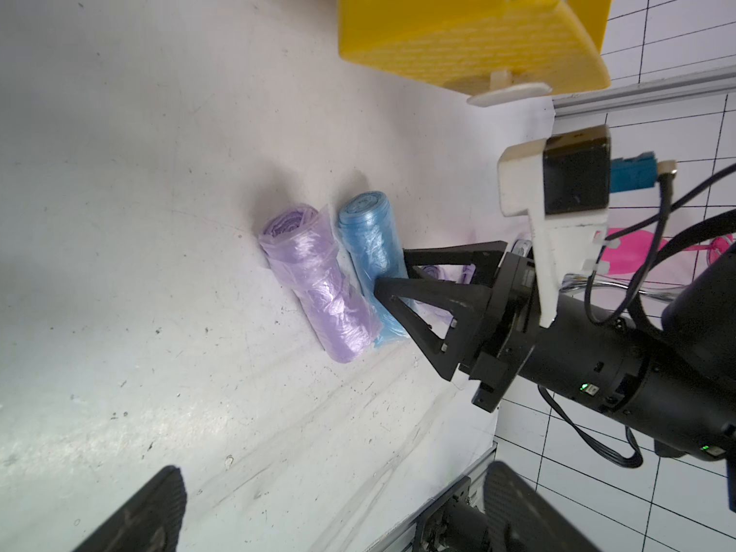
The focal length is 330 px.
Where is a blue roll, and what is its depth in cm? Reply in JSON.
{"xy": [366, 216], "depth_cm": 21.8}
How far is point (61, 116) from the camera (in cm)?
11.7
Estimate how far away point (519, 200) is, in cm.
16.0
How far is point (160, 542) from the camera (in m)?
0.083
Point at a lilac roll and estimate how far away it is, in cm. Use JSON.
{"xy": [298, 243], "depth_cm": 17.0}
